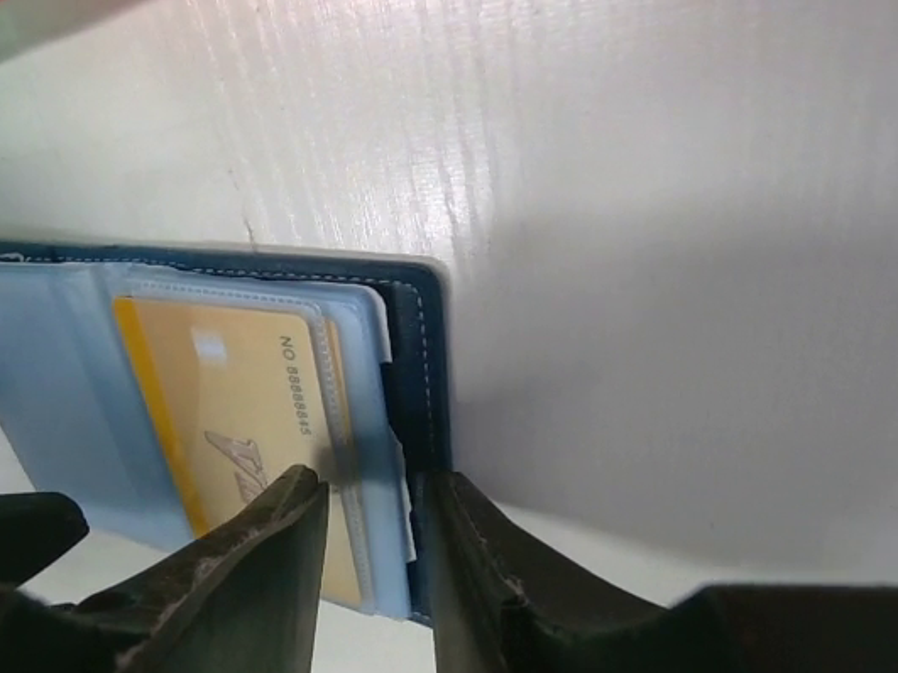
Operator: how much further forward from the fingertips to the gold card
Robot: approximately 2.1 cm
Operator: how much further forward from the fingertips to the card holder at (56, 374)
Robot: approximately 4.3 cm
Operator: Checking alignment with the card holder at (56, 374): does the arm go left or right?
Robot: left
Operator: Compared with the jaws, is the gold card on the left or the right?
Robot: left
